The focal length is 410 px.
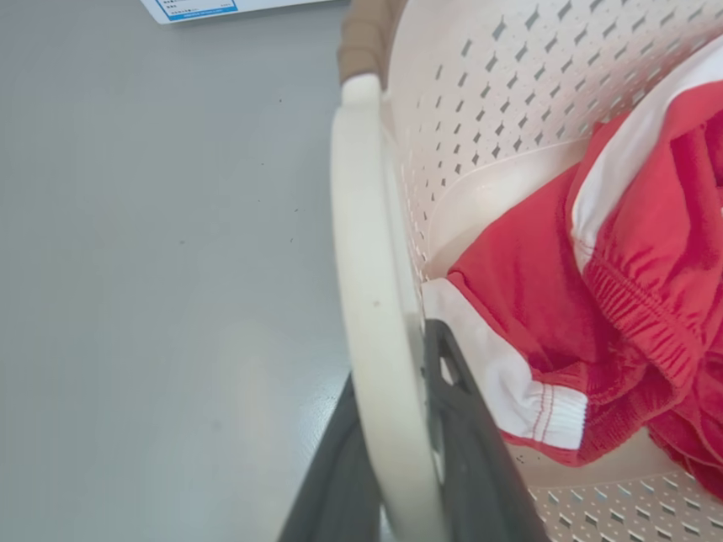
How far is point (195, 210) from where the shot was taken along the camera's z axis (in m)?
0.239

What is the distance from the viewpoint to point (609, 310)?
5.82 inches

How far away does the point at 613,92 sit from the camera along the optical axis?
170mm

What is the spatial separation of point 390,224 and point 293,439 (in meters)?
0.188

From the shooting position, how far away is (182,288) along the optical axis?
236 millimetres

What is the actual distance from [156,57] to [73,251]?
0.119 meters

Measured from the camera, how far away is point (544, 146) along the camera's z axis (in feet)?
0.633

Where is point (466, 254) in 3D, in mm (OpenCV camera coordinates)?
(50, -8, 192)

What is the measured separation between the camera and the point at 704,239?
0.445 feet

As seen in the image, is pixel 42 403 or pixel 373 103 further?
pixel 42 403

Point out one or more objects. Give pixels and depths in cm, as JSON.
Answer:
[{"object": "laundry basket", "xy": [470, 90], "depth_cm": 15.0}]

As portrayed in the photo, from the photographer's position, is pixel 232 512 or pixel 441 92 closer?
pixel 441 92

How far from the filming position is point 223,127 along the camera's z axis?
0.241 metres

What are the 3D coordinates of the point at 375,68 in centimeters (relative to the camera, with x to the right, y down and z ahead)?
(0.3, -4.3, 8.6)

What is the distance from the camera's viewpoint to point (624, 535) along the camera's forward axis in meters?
0.155

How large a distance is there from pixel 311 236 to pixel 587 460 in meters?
0.177

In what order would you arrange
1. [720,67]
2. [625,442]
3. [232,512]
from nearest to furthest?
[720,67] < [625,442] < [232,512]

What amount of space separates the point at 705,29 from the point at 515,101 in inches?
3.18
